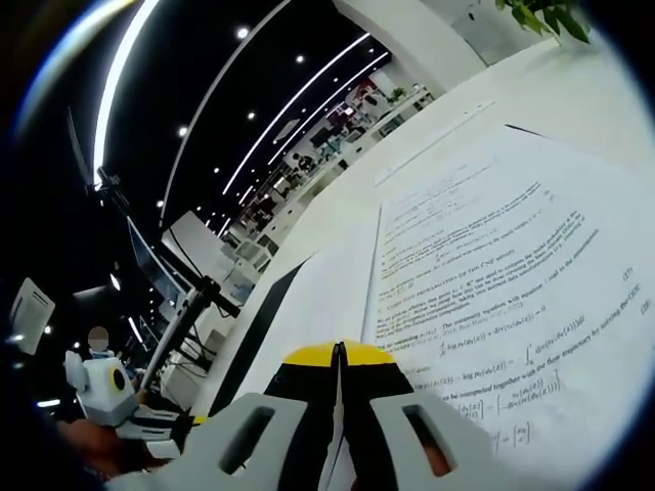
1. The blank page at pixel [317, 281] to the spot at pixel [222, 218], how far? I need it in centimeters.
The estimated distance from the spot at pixel [222, 218] to the blank page at pixel [317, 281] is 578.2 centimeters.
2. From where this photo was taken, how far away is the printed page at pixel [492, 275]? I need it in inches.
Looking through the camera, the printed page at pixel [492, 275] is about 3.4 inches away.
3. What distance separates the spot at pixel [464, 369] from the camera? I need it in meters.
The camera is separated from the spot at pixel [464, 369] by 0.066 meters.
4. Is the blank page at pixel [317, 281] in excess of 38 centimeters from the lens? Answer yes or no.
no
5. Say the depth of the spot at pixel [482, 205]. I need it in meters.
The distance between the lens and the spot at pixel [482, 205] is 0.122 meters.
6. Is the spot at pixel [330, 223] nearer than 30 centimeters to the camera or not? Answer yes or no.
no
